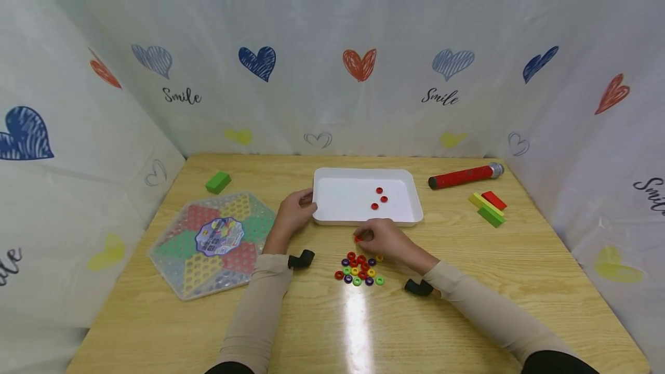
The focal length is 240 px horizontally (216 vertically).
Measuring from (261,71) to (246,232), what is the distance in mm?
397

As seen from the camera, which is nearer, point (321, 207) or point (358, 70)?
point (358, 70)

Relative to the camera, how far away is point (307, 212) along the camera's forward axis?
53.2 cm

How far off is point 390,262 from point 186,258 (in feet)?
1.427

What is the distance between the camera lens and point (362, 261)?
0.527 m

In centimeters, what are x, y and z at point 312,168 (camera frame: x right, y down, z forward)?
(-6.9, -6.1, 73.2)

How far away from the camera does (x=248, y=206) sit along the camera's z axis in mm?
600

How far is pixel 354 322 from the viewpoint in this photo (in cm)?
44.9

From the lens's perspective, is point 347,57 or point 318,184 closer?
point 347,57

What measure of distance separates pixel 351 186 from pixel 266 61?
373 mm

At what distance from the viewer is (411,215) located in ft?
2.048

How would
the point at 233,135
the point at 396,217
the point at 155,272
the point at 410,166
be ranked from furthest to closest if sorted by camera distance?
1. the point at 410,166
2. the point at 233,135
3. the point at 396,217
4. the point at 155,272

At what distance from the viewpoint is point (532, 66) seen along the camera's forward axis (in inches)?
21.19

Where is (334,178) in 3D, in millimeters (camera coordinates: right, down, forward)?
(-2, -27, 643)

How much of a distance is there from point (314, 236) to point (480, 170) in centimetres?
51.9

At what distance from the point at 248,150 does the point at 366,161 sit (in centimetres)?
36.9

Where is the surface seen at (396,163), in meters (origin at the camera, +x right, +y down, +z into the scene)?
(0.193, -0.084, 0.760)

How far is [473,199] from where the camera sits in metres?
0.665

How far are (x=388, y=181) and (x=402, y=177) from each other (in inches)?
1.56

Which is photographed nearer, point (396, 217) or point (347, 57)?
point (347, 57)

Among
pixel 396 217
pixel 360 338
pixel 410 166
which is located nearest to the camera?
pixel 360 338

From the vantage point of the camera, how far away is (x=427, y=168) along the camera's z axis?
2.451 feet

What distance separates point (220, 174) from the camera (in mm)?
651
